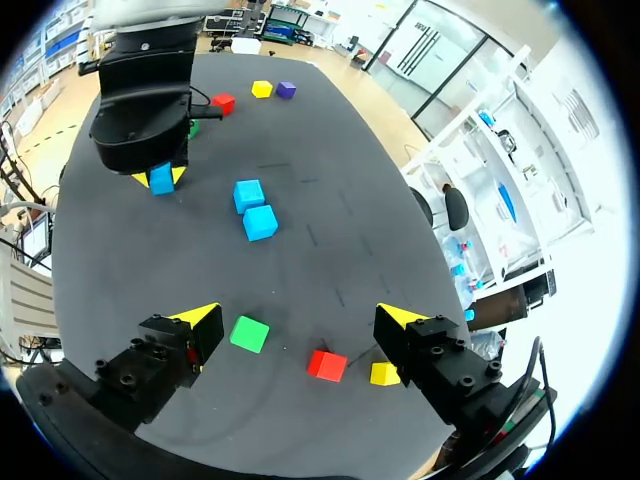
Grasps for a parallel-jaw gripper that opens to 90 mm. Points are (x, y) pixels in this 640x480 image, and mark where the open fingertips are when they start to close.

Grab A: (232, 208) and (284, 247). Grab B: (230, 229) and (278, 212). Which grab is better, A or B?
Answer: B

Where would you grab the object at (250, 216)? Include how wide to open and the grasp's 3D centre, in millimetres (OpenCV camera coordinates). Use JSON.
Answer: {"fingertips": [[225, 226], [289, 229]], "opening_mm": 80, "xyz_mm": [-58, -6, 253]}

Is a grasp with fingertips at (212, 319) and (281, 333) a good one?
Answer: Yes

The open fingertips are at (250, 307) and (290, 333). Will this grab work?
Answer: No

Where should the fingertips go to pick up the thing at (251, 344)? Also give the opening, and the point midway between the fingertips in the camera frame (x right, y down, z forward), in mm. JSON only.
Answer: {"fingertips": [[223, 323], [269, 342]], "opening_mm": 53, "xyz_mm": [-62, 105, 198]}

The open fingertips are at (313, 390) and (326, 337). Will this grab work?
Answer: Yes

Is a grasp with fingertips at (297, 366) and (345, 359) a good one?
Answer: Yes

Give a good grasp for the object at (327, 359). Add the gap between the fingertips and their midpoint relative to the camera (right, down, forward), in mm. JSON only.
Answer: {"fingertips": [[314, 384], [327, 343]], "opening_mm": 54, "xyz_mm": [18, 153, 211]}

